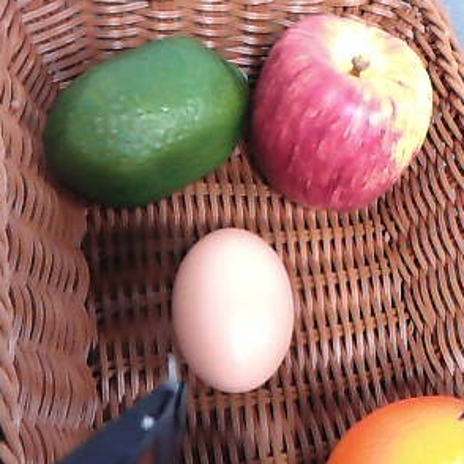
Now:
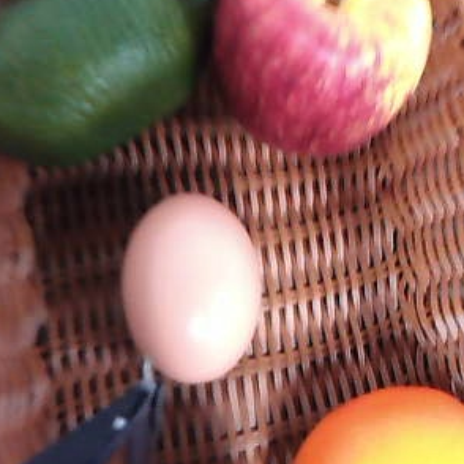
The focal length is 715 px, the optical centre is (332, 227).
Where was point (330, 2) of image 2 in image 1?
[354, 70]
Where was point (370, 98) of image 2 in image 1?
[386, 148]
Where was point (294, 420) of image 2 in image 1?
[319, 445]
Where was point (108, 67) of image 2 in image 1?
[175, 113]
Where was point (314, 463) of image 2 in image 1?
[350, 456]
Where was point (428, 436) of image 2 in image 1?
[452, 425]
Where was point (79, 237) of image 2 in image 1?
[128, 274]
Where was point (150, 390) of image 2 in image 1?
on the gripper
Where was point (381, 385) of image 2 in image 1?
hidden
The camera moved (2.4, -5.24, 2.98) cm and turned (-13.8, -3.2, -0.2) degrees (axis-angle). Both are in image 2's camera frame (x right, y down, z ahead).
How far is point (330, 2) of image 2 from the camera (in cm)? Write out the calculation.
Same point in image 1: (354, 70)
Lens distortion: small
Without the rotation = (354, 70) rotated by (13.8, 3.2, 0.2) degrees = (399, -125)
Parallax in y = -125 - 2 = -127 px
Pixels from centre = -125 - 227 = -352 px
Depth = (focal length × move down - pixels from centre × move ahead) / parallax = (715 × (-5.24) - (-352) × 2.98) / (-127) = (-3746.6 - (-1048.96)) / (-127) = -2697.64 / (-127) = 21.2 cm
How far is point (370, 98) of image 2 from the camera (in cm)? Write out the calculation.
Same point in image 1: (386, 148)
Lens distortion: small
Without the rotation = (386, 148) rotated by (13.8, 3.2, 0.2) degrees = (432, -36)
Parallax in y = -36 - 98 = -134 px
Pixels from centre = -36 - 227 = -263 px
Depth = (focal length × move down - pixels from centre × move ahead) / parallax = (715 × (-5.24) - (-263) × 2.98) / (-134) = (-3746.6 - (-783.74)) / (-134) = -2962.86 / (-134) = 22.1 cm
